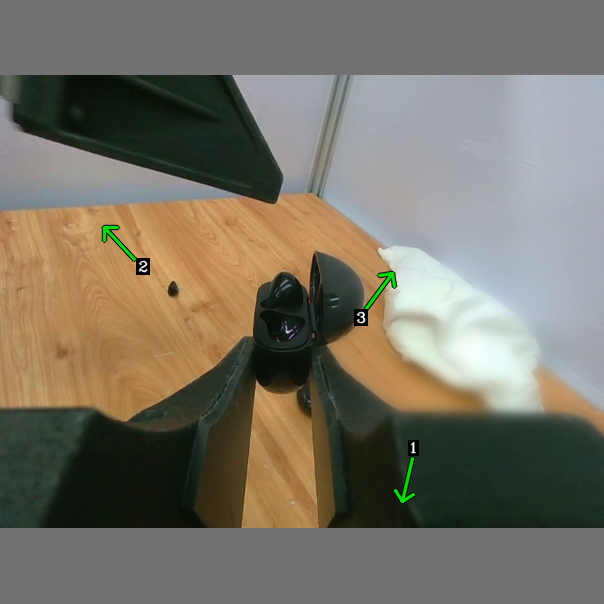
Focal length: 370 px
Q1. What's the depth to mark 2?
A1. 60.1 centimeters.

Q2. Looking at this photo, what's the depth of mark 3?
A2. 67.4 centimeters.

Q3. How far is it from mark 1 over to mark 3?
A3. 66.5 centimeters.

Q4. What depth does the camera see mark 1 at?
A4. 3.3 centimeters.

